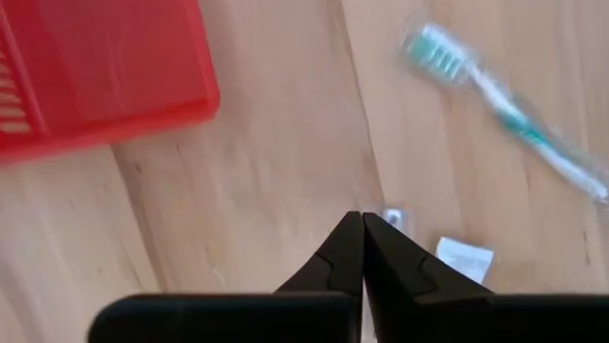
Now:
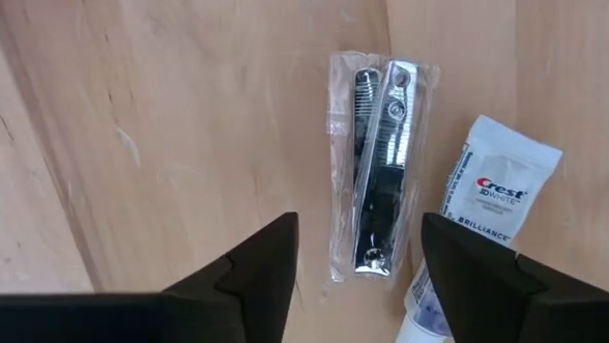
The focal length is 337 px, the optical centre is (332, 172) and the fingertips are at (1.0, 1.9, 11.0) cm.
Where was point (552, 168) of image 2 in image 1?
[490, 260]
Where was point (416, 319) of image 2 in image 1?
out of view
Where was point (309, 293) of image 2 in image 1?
out of view
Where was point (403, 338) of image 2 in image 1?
out of view
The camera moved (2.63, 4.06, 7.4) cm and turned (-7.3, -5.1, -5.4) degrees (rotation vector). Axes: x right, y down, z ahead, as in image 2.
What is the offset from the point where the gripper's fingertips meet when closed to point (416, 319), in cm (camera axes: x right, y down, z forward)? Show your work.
Same point in image 1: out of view, so can't triangulate
Depth ≈ 13.0 cm
Right of the camera = (x - centre x) · depth / focal length = (416 - 332) · 13.0 / 337 = 3.2 cm
Down from the camera = (y - centre y) · depth / focal length = (319 - 172) · 13.0 / 337 = 5.7 cm
Offset = (right, down, depth) - fingertips = (3.2, 5.7, 13.0) - (1.0, 1.9, 11.0) = (2.2, 3.8, 2.0) cm
If I closed now, would that point be between the fingertips? no
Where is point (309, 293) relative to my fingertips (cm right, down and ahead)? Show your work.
Same point in image 1: out of view, so can't triangulate
Depth ≈ 14.5 cm
Right of the camera = (x - centre x) · depth / focal length = (309 - 332) · 14.5 / 337 = -1.0 cm
Down from the camera = (y - centre y) · depth / focal length = (293 - 172) · 14.5 / 337 = 5.2 cm
Offset = (right, down, depth) - fingertips = (-1.0, 5.2, 14.5) - (1.0, 1.9, 11.0) = (-2.0, 3.3, 3.5) cm
If I closed now, would that point be between the fingertips? no
